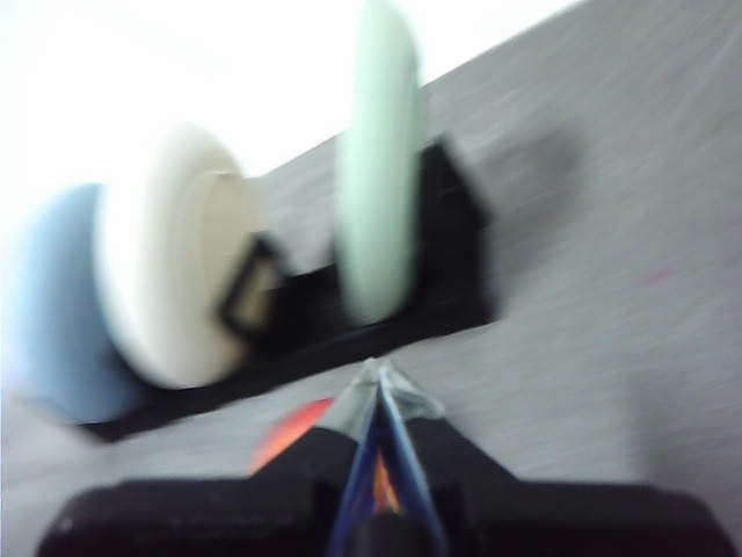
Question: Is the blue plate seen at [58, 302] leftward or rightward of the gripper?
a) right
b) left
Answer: b

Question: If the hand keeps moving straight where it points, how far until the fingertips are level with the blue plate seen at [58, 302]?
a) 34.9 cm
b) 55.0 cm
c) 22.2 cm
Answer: c

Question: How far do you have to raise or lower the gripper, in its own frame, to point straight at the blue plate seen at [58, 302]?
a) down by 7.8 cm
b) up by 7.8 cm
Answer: a

